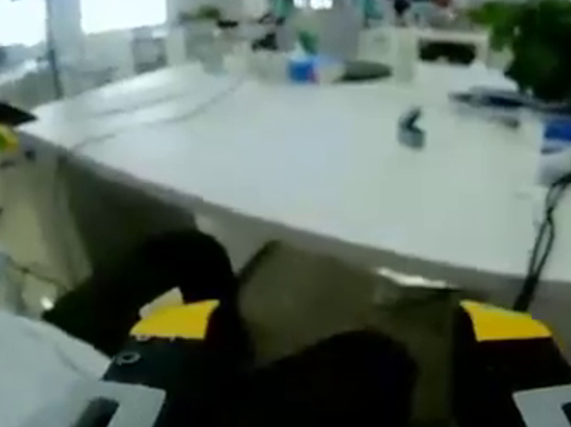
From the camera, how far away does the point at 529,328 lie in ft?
0.281

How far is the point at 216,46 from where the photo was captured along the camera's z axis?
105.4 cm

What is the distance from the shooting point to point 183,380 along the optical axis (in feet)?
0.247

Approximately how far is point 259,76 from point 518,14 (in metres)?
0.679

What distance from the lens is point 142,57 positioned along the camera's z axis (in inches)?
170.96

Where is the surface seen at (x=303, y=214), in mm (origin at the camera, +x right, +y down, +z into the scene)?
(19, 1, 383)

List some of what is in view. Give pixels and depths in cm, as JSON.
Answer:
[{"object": "oval table", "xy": [330, 173], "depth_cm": 46.2}]

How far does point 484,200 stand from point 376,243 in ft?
0.512

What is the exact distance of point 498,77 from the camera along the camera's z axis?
947mm

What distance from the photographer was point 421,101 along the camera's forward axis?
2.460 ft

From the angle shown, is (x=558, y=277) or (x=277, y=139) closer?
(x=558, y=277)

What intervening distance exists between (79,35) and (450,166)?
487.9cm

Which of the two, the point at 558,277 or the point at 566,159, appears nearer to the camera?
the point at 558,277

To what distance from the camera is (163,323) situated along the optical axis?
0.101 metres

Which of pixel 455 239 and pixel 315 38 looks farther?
pixel 315 38

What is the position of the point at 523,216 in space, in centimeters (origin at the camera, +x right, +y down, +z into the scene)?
(26.0, 1.3, 34.1)

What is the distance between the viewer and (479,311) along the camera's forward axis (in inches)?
3.91

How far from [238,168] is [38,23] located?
4.509 metres
